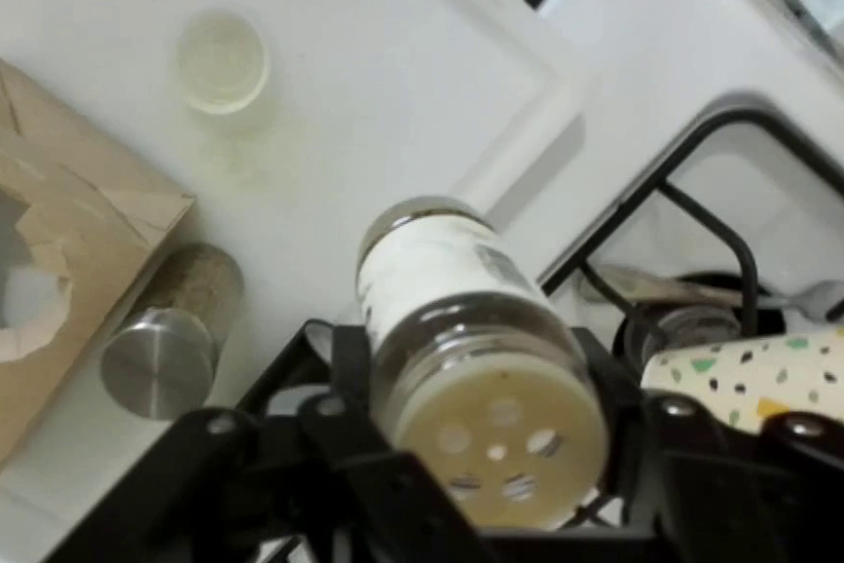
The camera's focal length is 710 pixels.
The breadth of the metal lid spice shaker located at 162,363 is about 4.0 centimetres.
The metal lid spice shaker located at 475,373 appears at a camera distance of 12.9 centimetres.
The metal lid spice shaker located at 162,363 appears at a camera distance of 27.9 centimetres.
